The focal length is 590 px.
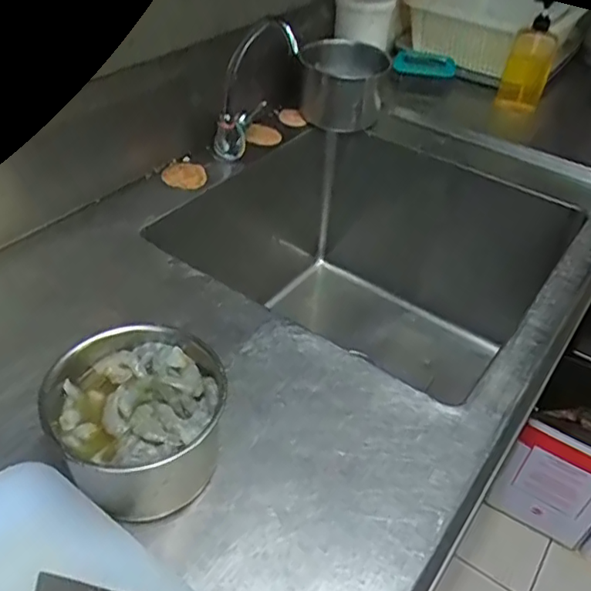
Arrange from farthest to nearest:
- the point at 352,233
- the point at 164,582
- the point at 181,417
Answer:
the point at 352,233, the point at 181,417, the point at 164,582

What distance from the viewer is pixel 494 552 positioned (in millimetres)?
1320

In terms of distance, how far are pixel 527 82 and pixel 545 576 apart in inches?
42.54

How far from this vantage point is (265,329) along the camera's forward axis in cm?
72.4

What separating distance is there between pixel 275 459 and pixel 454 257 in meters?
0.888

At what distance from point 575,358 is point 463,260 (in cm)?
33.5

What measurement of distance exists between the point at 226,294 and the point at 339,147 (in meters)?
0.635

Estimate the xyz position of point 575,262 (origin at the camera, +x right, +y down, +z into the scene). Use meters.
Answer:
(0.402, -0.047, 0.847)

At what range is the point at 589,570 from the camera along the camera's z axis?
51.30 inches

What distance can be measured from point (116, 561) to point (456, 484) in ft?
1.042

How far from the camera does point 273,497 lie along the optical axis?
22.25 inches

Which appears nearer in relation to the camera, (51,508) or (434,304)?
(51,508)

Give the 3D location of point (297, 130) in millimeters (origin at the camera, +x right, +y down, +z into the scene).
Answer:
(4, -332, 1187)

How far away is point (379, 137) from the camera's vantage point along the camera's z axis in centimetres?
115.5

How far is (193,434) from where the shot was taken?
50.6cm

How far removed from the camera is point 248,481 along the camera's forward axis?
1.894 feet

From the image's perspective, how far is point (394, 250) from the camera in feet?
4.786

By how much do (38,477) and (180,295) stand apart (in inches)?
11.76

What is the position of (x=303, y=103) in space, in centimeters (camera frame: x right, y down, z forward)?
(1.6, -37.3, 114.6)

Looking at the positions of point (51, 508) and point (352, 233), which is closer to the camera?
point (51, 508)

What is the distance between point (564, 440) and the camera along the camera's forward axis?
1204mm

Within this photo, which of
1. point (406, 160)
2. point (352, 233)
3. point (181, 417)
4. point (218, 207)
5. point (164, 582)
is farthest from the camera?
point (352, 233)

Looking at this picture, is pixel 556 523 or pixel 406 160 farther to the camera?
pixel 556 523
